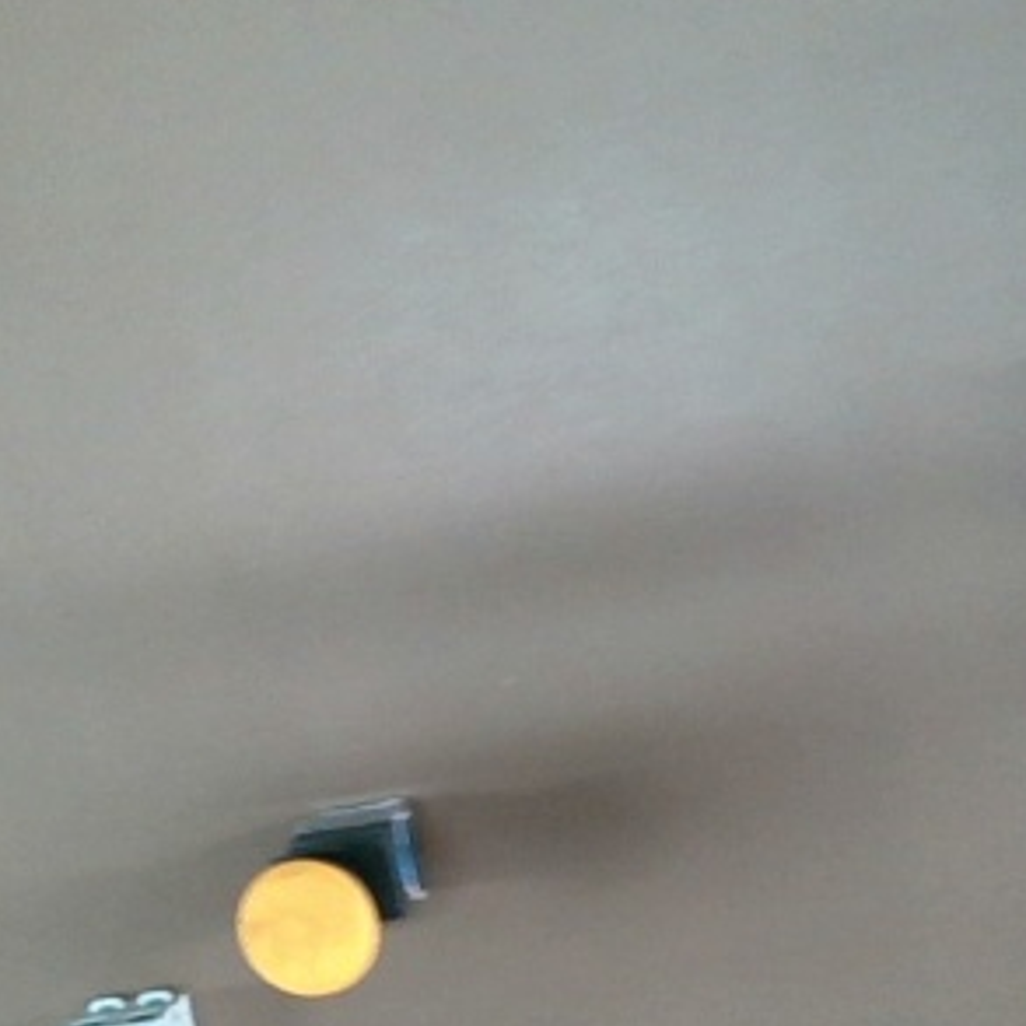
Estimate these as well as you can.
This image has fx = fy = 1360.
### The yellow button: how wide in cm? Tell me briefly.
Roughly 4.0 centimeters.

